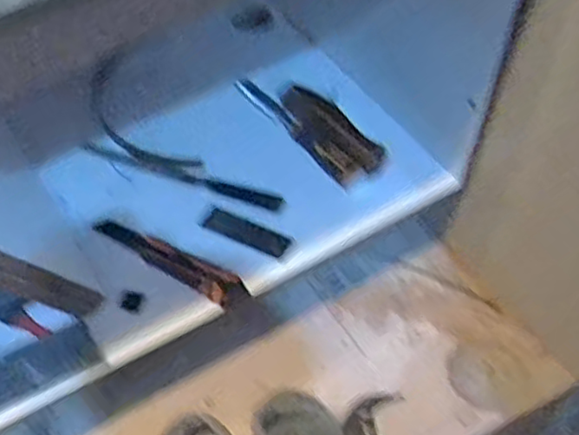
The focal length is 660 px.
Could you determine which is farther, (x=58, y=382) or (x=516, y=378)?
(x=516, y=378)

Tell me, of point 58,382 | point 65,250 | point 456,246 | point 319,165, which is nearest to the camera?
point 58,382

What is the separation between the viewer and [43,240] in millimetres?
894

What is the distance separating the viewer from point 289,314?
1.029 meters

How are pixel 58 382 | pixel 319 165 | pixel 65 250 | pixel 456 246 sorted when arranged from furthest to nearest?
pixel 456 246
pixel 319 165
pixel 65 250
pixel 58 382

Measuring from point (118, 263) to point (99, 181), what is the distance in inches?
6.32

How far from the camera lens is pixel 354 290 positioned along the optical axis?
1.041m

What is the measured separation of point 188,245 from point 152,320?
0.118 m

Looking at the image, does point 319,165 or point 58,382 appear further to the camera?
point 319,165

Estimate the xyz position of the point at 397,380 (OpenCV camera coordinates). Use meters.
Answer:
(0.155, 0.235, 0.940)

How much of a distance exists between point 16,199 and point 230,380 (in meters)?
0.403

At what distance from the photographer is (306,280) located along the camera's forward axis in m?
1.048

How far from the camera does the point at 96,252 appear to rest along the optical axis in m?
0.883

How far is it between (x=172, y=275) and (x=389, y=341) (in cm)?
34.7

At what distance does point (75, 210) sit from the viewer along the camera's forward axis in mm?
931

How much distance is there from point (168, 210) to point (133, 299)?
154mm

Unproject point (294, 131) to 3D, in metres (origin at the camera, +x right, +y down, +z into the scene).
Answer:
(0.006, -0.126, 1.005)

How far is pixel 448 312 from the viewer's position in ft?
3.299

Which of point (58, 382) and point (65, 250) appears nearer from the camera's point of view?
point (58, 382)

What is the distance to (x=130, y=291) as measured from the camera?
2.774 ft

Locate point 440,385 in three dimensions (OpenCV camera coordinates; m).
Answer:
(0.217, 0.241, 0.940)

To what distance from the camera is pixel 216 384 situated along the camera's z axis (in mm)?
930

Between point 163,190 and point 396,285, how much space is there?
388 millimetres
